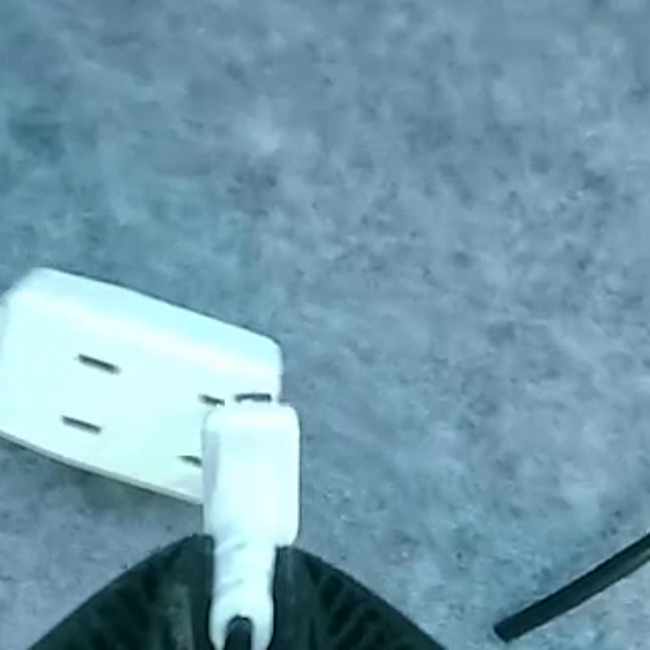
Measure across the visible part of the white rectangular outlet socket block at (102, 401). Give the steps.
Actual size ≈ 3.2 cm
Edge pixels: (81, 466), (139, 294)
Apparent size = √((139 - 81)² + (466 - 294)²) = 182 px
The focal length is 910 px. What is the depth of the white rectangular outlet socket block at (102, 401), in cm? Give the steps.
Depth = focal length · actual size / apparent size = 910 · 3.2 / 182 = 16.0 cm
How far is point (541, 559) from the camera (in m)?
0.190
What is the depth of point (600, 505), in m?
0.185
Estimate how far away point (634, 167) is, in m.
0.157
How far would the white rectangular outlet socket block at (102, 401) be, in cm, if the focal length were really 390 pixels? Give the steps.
Depth = focal length · actual size / apparent size = 390 · 3.2 / 182 = 6.9 cm
